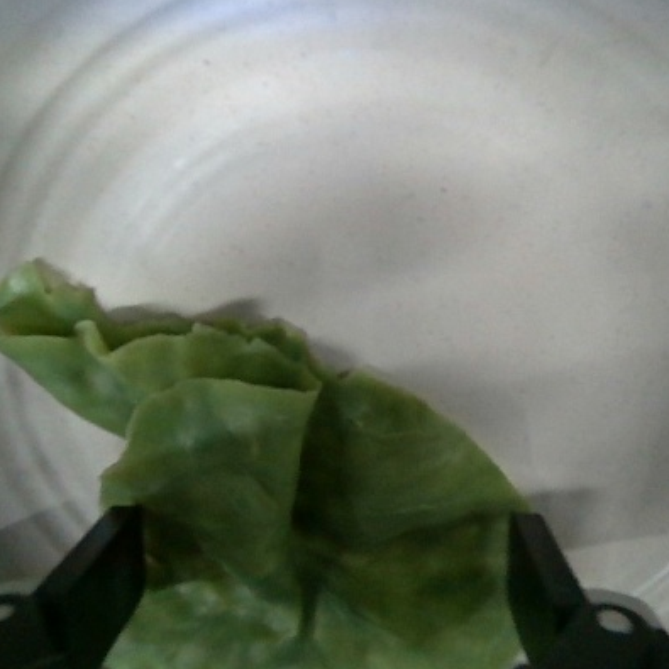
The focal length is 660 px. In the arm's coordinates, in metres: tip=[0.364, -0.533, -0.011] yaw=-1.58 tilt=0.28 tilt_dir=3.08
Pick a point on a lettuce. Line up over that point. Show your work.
Lettuce: pixel (326, 515)
Going straight down, the gripper lands at: (326, 546)
Error right in the picture ≈ 0.003 m
Error up in the picture ≈ 0.023 m
Picture right, in the arm's axes = (cos(yaw), sin(yaw)) = (cos(-1.58), sin(-1.58)) = (-0.009, -1.000)
Picture up, in the arm's axes = (-sin(yaw), cos(yaw)) = (1.000, -0.009)
Move = error right * picture right + error up * picture up = 0.003 * (-0.009, -1.000) + 0.023 * (1.000, -0.009) = (0.023, -0.003) m
New position = tip + move = (0.364, -0.533) + (0.023, -0.003) = (0.387, -0.536) m
Distance to move = sqrt(0.023^2 + (-0.003)^2) = 0.023 m
Lined up before the move (within 0.02 m)? 0.023 >= 0.02, so no
